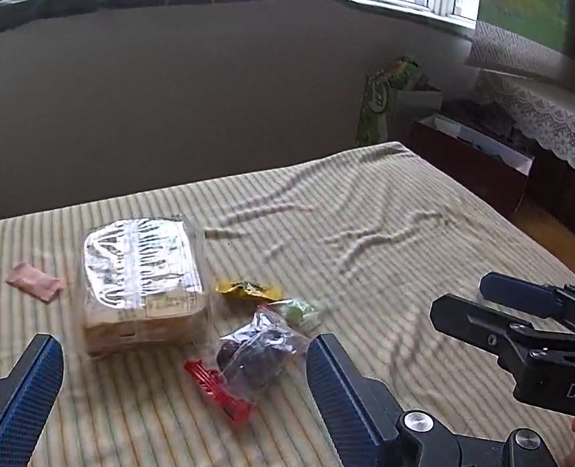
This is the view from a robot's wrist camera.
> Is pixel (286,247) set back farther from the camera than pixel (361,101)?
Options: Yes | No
No
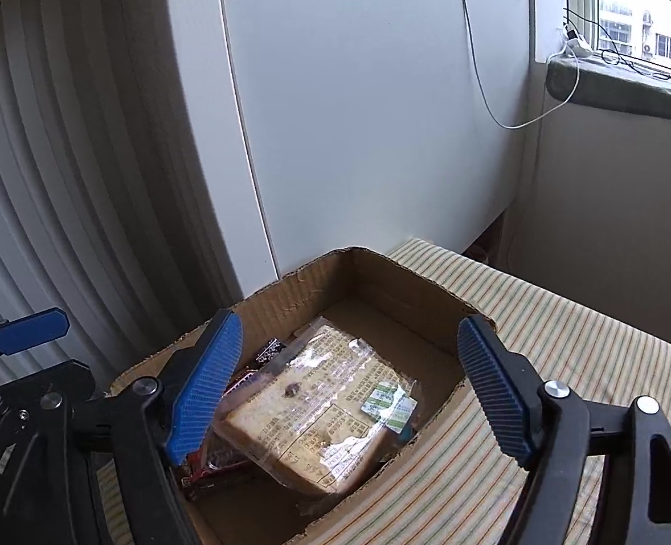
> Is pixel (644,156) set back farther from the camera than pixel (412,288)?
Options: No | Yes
Yes
